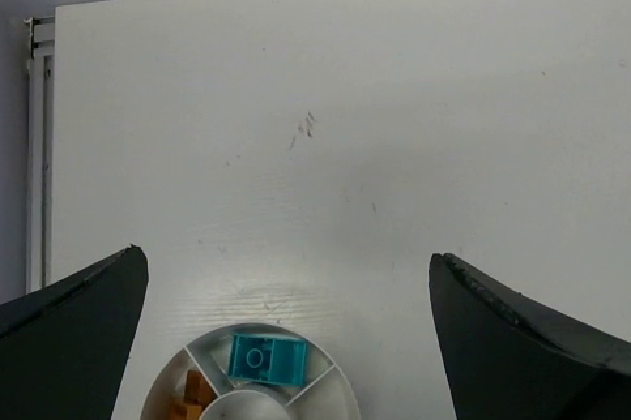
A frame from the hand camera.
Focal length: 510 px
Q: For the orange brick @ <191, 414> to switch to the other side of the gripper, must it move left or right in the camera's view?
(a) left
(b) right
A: (b) right
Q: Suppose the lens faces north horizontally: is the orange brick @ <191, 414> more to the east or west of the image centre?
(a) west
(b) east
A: (a) west
